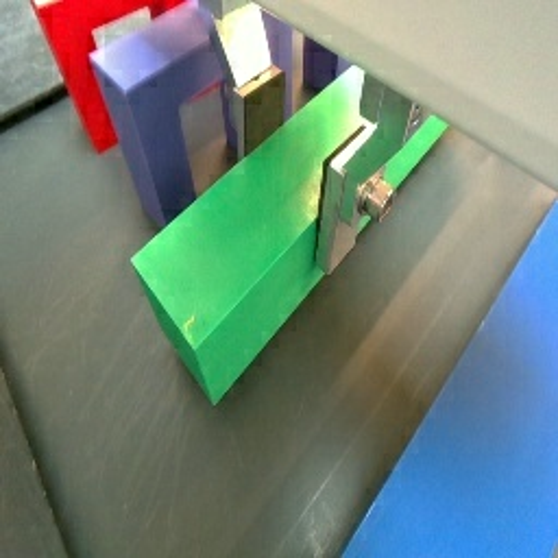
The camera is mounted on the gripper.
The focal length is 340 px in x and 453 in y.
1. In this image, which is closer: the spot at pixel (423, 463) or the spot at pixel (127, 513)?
The spot at pixel (423, 463).
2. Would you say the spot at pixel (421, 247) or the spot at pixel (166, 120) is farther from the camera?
The spot at pixel (421, 247).
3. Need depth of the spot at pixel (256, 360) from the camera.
146 millimetres.
